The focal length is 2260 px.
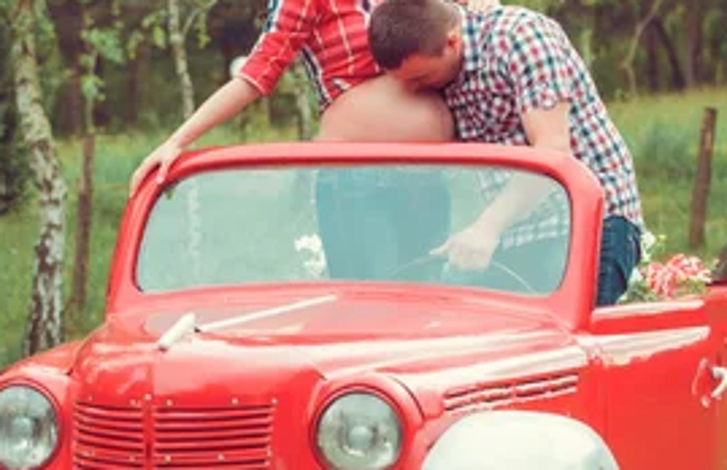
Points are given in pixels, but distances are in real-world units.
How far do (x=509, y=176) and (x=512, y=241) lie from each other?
0.18 metres

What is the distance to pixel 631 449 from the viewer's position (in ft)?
19.8

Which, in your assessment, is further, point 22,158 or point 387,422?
point 22,158

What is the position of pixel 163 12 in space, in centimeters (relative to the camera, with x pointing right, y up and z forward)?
(-244, 272, 2751)

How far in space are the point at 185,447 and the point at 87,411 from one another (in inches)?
10.4

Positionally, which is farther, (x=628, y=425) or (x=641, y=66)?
(x=641, y=66)

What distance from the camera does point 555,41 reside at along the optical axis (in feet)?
21.7

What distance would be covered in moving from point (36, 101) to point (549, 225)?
41.9 feet

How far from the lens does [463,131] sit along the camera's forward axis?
6.79 metres

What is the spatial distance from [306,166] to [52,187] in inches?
478

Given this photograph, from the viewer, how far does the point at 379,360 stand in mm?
5191

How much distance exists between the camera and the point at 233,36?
45441 mm

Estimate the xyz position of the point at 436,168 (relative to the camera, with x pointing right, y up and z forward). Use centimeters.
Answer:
(20, 18, 613)

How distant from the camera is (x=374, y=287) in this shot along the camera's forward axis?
5947 mm

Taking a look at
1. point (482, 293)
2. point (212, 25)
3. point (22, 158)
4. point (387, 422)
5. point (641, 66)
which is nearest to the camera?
point (387, 422)

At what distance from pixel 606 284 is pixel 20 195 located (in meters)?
15.2

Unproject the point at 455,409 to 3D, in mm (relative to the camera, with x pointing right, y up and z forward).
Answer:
(209, -398, 5181)

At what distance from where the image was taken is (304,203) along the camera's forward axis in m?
6.16

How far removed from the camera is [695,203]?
2353cm

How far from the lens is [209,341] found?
5.18m

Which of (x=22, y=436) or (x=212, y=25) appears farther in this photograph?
(x=212, y=25)

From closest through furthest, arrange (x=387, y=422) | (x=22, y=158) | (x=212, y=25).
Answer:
(x=387, y=422)
(x=22, y=158)
(x=212, y=25)

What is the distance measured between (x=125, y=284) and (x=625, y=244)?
148 centimetres
